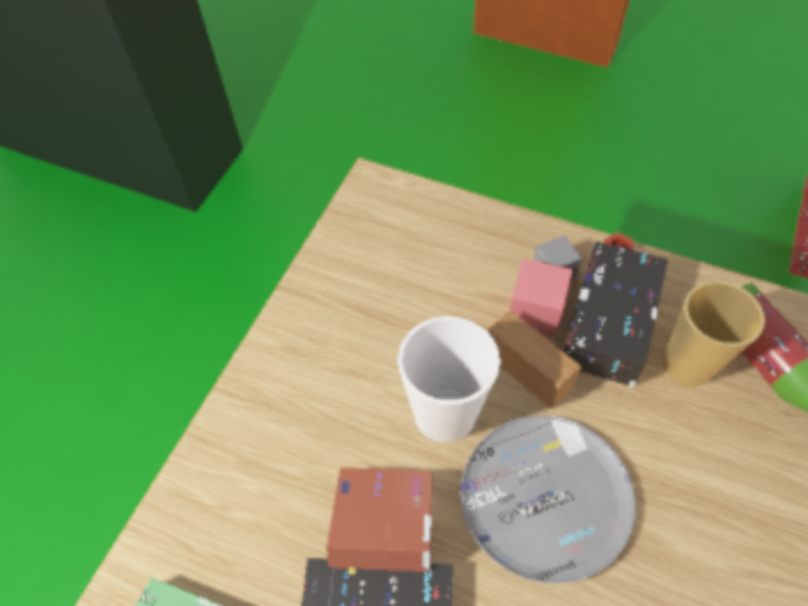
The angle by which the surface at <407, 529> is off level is 18°.
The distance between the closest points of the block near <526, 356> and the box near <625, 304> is 0.012 metres.
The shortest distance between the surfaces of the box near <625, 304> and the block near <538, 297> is 0.013 metres.
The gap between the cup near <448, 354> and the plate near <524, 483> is 0.016 metres.
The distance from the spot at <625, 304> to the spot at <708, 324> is 0.085 metres.
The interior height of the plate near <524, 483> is 0.009 metres.
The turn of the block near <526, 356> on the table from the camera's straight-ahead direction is 41°.
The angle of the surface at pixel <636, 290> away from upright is 90°.
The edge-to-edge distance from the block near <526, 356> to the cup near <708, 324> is 0.097 metres.
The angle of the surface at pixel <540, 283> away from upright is 90°.
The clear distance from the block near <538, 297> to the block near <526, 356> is 0.012 metres.
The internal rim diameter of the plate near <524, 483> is 0.160 metres.
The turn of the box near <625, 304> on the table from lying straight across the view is 70°.
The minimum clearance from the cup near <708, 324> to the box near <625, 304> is 0.019 metres.
